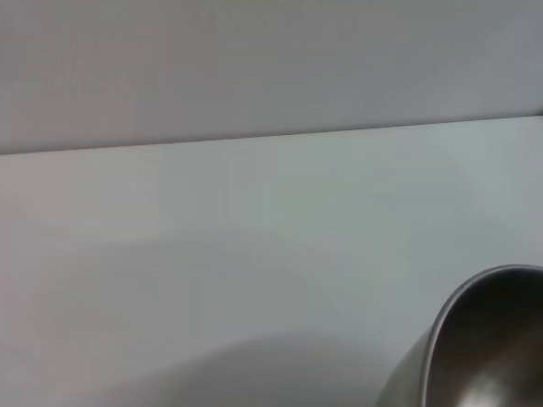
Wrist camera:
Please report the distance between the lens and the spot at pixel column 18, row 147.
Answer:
roughly 36.4 centimetres
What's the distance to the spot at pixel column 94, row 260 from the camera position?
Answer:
roughly 33.5 centimetres
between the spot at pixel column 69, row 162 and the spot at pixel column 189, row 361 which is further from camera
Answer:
the spot at pixel column 69, row 162
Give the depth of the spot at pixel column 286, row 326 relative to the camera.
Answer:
roughly 35.1 centimetres
